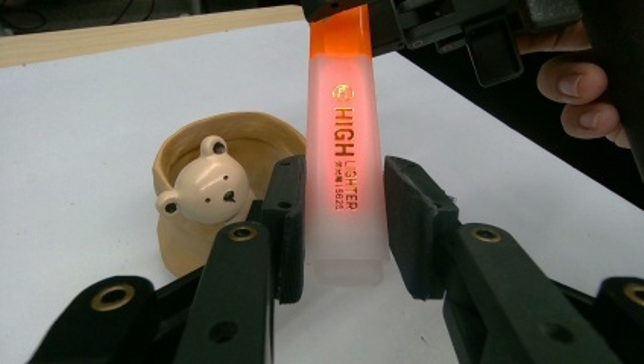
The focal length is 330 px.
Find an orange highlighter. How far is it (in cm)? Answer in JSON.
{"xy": [345, 235], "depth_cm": 9.3}
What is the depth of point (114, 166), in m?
0.237
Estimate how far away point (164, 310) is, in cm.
6.7
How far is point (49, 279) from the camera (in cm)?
17.9
